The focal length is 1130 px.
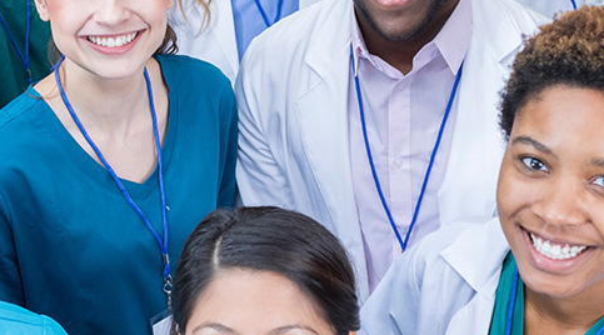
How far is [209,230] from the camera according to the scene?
1684mm

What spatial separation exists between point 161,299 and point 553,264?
754mm

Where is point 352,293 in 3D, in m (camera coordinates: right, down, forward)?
(0.07, 0.18, 1.68)

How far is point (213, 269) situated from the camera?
5.34ft

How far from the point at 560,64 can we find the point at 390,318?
598 mm

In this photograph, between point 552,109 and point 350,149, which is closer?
point 552,109

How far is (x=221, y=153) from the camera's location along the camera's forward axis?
2200 mm

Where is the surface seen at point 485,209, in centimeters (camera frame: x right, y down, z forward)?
(35, 8, 217)

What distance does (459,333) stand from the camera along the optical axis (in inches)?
72.2

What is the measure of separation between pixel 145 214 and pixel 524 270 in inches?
27.2

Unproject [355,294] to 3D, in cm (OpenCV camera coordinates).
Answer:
(8, 19, 171)

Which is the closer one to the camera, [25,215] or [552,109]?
[552,109]

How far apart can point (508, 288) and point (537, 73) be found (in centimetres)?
36

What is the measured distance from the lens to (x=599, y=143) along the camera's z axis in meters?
1.60

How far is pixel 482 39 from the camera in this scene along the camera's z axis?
2.20 m

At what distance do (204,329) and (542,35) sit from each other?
666 mm

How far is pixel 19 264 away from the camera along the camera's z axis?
199cm

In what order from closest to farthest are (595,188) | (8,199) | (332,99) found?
(595,188) < (8,199) < (332,99)

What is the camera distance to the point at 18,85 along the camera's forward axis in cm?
257

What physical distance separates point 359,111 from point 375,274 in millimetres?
328

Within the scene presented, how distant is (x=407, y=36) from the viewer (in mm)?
2133

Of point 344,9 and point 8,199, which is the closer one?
point 8,199

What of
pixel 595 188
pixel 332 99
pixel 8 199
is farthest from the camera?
pixel 332 99
